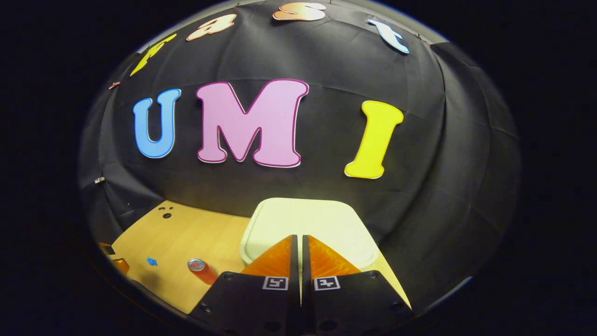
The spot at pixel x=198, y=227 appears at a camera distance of 52cm.
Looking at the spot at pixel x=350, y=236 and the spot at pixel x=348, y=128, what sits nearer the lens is the spot at pixel x=350, y=236.
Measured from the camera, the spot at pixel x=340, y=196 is 55cm away.
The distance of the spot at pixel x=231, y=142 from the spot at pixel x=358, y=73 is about 47cm.
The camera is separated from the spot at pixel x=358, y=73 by 34cm.
